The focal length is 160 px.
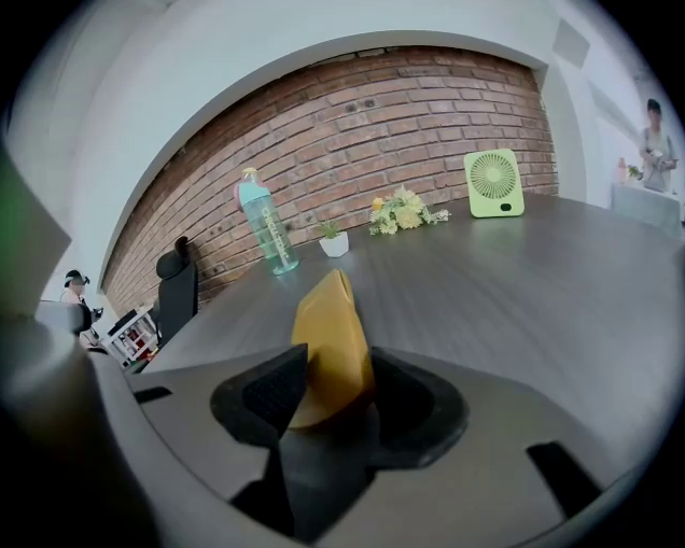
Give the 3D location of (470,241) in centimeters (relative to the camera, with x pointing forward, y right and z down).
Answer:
(23.7, 22.1, -5.4)

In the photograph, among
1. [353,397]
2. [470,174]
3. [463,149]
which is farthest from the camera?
[463,149]

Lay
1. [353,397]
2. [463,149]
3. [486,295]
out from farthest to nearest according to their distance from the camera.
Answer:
[463,149], [486,295], [353,397]

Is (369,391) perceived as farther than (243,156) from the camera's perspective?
No

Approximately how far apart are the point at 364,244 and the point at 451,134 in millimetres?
601

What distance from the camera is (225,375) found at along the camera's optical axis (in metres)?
0.133

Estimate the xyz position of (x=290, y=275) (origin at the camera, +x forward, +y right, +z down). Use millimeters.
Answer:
(377, -125, 3)

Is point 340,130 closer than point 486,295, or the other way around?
point 486,295

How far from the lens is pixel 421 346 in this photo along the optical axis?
0.119 metres

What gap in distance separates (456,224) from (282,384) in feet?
1.401

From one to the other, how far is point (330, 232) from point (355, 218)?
28.7cm

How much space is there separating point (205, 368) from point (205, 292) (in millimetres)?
964

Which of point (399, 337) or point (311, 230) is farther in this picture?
point (311, 230)

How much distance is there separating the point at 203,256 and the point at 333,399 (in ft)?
3.342

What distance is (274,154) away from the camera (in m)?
0.518

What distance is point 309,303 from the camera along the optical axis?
152mm

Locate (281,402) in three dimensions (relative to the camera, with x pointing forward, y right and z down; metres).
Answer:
(0.070, -0.032, 0.068)

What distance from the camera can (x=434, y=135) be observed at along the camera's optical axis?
453mm

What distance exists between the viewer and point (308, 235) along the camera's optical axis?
25.97 inches

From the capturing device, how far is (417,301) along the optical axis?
0.543ft

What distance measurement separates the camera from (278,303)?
26.9 cm

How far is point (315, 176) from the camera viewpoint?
1.822 ft

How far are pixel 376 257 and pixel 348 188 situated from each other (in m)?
0.397
